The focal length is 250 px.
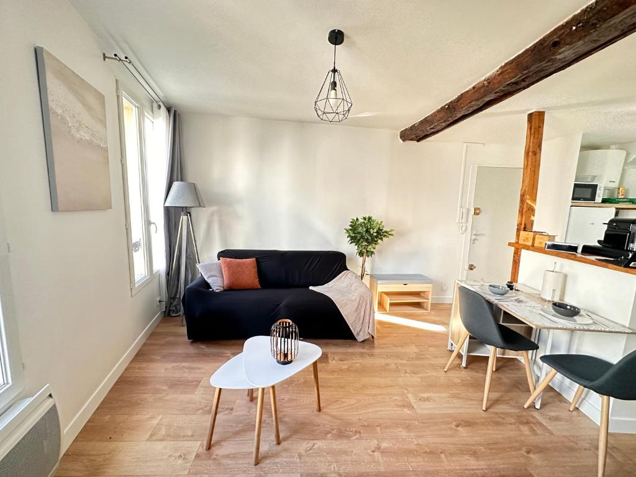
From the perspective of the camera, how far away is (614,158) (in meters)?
3.34

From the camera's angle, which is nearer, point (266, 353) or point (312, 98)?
point (266, 353)

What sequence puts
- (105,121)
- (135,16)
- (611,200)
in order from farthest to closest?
(611,200) > (105,121) > (135,16)

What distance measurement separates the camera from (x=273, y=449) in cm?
148

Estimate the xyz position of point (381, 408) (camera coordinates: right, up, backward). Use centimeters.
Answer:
(46, -122, -181)

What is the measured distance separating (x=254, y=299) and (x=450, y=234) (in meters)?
3.09

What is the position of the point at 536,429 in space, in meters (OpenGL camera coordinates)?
(1.46, -1.28, -1.69)

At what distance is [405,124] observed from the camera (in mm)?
3393

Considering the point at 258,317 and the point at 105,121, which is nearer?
the point at 105,121

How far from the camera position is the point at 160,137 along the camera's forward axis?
3041 millimetres

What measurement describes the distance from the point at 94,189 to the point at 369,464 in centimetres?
242

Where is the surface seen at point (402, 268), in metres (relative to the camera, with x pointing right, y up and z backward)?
(1.31, -0.46, -3.92)

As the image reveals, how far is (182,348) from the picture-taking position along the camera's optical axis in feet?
8.14

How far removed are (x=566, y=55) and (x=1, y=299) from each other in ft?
10.4

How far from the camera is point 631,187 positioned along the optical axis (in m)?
3.44

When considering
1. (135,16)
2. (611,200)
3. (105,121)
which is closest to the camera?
(135,16)

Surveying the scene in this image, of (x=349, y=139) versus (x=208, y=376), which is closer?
(x=208, y=376)

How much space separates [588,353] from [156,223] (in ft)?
13.7

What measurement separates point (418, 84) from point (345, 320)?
7.64 feet

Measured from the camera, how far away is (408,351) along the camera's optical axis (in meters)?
2.56

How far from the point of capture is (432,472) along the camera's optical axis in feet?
4.56

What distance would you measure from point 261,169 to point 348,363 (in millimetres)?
2608

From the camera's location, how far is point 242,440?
1537 mm
